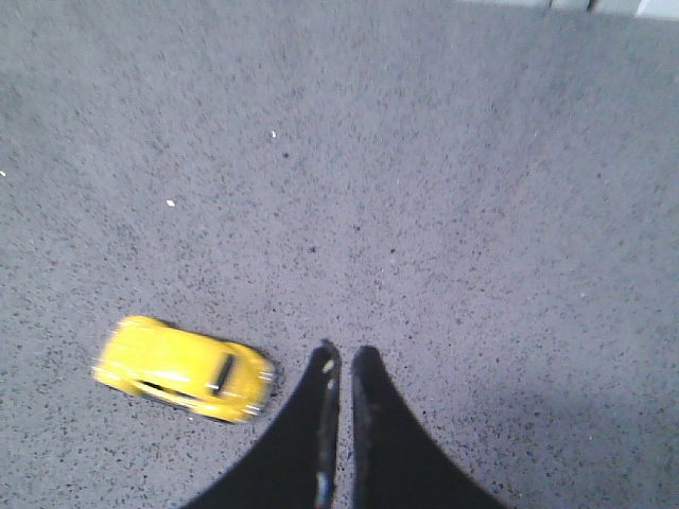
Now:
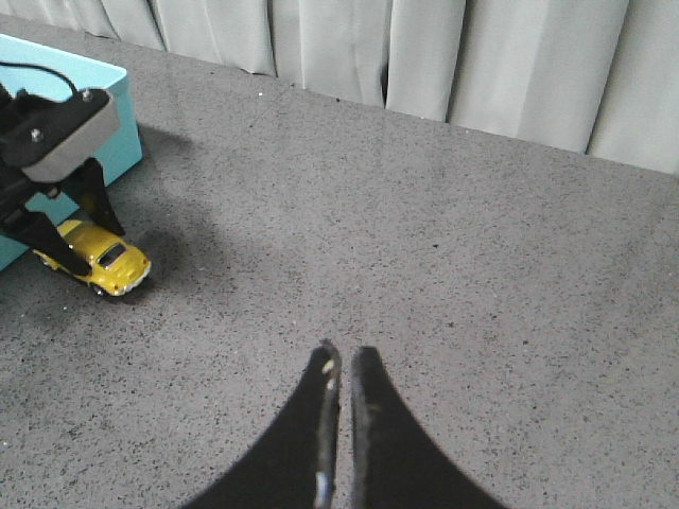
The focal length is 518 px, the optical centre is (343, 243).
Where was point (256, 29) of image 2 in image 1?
out of view
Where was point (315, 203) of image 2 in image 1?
[135, 130]
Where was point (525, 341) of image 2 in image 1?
[392, 250]
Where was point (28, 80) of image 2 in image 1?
out of view
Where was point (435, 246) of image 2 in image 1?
[285, 157]
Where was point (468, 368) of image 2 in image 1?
[336, 295]
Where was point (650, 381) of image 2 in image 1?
[518, 262]
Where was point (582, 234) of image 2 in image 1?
[442, 108]
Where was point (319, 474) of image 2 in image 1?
on the gripper
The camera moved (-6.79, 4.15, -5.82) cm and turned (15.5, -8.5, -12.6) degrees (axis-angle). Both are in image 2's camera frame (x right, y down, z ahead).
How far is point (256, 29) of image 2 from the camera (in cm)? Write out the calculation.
Same point in image 1: out of view, so can't triangulate
Depth ≈ 66.7 cm
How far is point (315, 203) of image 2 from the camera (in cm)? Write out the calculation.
Same point in image 1: (135, 130)
Lens distortion: small
Without the rotation = (135, 130) rotated by (-15.5, 8.5, 12.6) degrees = (237, 242)
Disparity in x = 237 - 315 = -78 px
Pixels from centre = 237 - 343 = -106 px
Depth = (focal length * move right - pixels from centre * move ahead) / disparity = (518 * (-6.79) - (-106) * (-5.82)) / (-78) = (-3517.22 - 616.92) / (-78) = -4134.14 / (-78) = 53.0 cm
